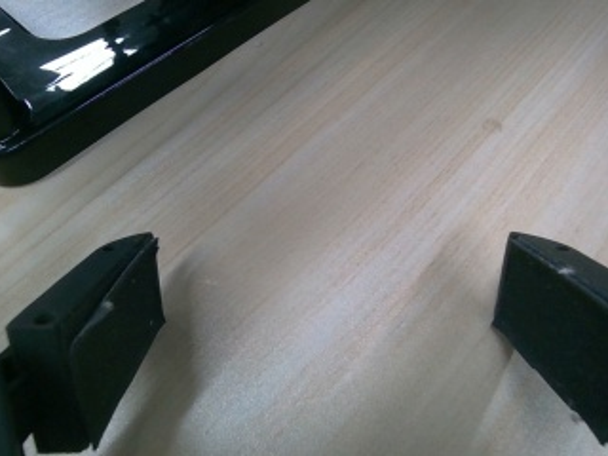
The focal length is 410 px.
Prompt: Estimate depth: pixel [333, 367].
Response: It's 9.9 cm away.

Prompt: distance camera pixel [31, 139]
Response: Close to 11.0 cm.

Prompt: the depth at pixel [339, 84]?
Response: It's about 14.1 cm away.

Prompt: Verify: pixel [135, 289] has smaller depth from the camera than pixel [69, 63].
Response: Yes

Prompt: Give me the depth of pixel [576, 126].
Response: It's roughly 13.7 cm from the lens.

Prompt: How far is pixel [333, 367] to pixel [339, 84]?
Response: 9.3 cm

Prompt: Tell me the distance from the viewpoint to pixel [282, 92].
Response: About 13.9 cm from the camera.

